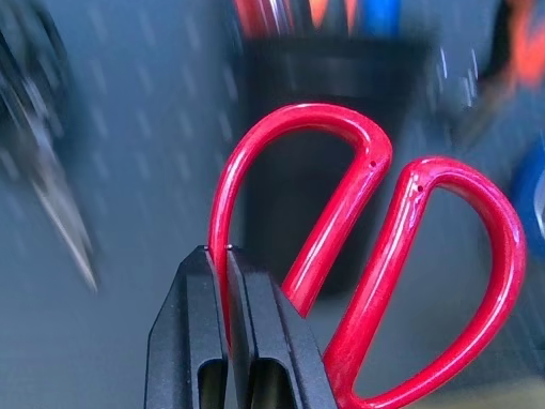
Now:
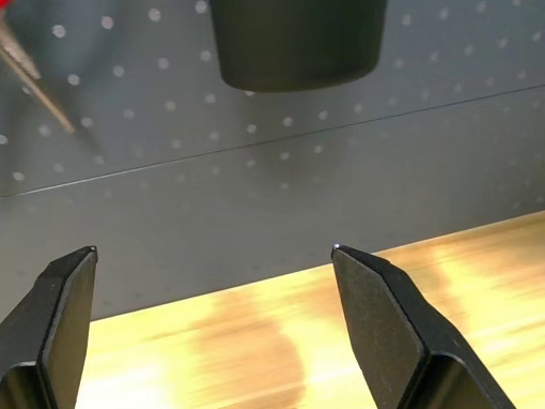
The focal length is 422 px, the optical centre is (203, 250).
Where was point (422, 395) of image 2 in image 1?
on the gripper
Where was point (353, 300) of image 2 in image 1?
on the gripper
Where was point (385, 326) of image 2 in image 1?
on the gripper
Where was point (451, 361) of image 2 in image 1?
on the gripper
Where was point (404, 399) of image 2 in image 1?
on the gripper
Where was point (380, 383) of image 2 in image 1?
on the gripper
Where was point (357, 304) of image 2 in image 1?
on the gripper
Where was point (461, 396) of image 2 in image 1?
on the gripper
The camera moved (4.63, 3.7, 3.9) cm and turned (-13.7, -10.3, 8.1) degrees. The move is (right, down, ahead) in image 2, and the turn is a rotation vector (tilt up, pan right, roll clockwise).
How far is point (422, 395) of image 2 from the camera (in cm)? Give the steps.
Same point in image 1: it moves with the camera, so can't triangulate
Depth ≈ 8.7 cm
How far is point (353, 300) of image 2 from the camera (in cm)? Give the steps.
Same point in image 1: it moves with the camera, so can't triangulate
Depth ≈ 11.9 cm
